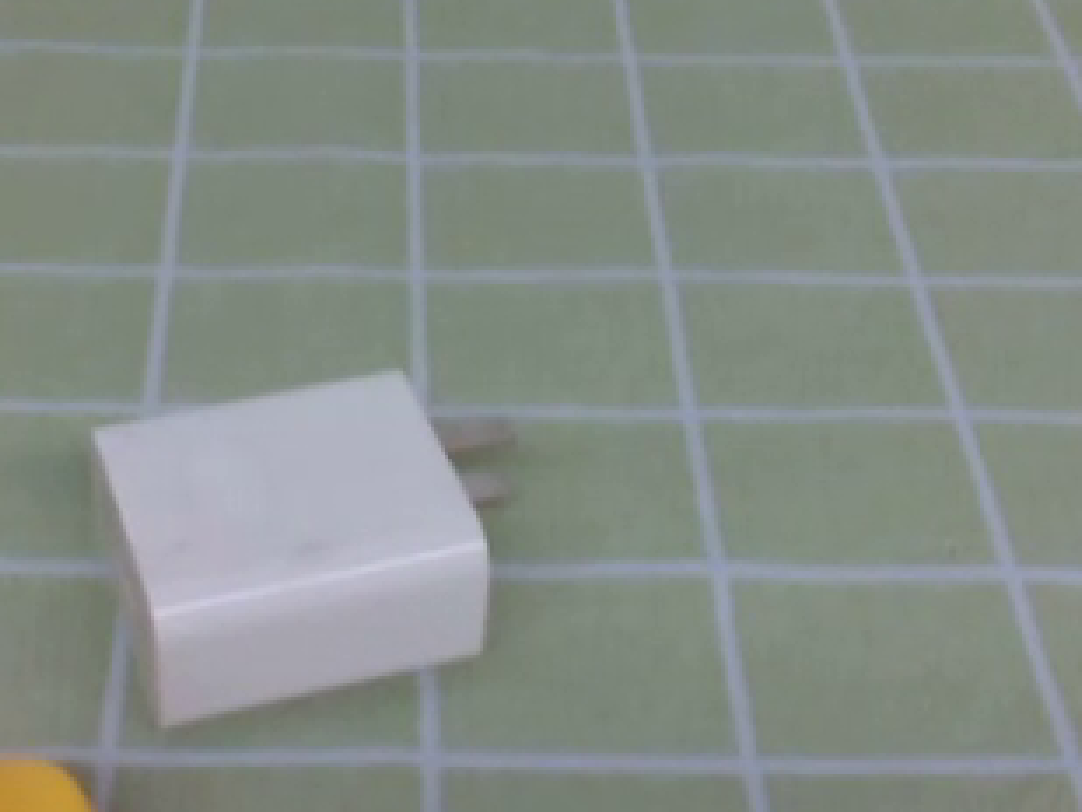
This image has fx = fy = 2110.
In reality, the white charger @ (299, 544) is 5.7 centimetres wide.
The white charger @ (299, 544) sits 33.2 centimetres from the camera.
